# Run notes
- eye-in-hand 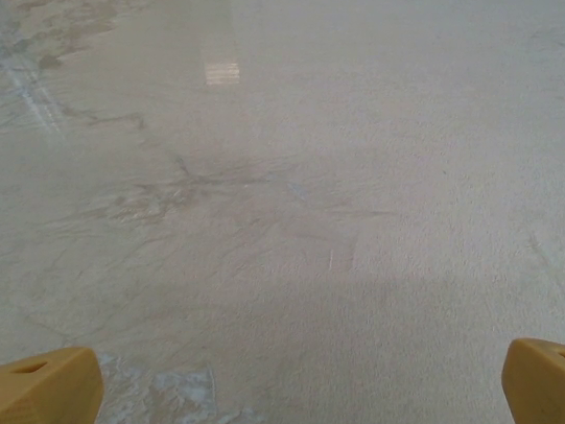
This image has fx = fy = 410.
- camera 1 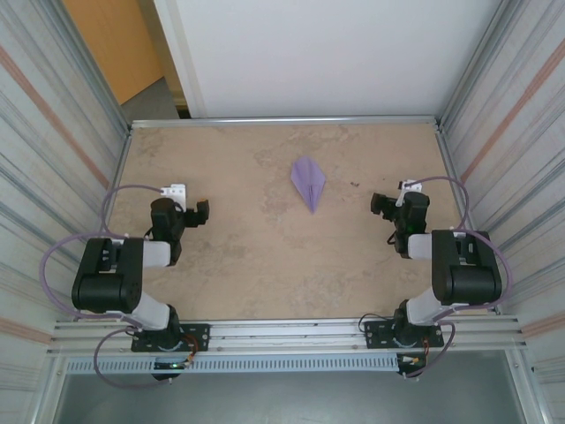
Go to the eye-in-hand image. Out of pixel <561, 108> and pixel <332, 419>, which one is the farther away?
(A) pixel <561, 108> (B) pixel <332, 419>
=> A
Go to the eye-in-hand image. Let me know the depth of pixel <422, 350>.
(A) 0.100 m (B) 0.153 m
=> B
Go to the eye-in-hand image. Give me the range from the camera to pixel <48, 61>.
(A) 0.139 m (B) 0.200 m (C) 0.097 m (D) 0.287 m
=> D
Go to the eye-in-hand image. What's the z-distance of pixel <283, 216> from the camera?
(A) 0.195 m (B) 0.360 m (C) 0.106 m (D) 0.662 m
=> A
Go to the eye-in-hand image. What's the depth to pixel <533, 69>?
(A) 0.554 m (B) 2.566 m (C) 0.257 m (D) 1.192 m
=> C
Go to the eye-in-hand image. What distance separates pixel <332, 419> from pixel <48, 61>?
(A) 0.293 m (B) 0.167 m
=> A
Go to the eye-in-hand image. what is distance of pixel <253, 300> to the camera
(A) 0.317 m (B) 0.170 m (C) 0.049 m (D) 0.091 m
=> B
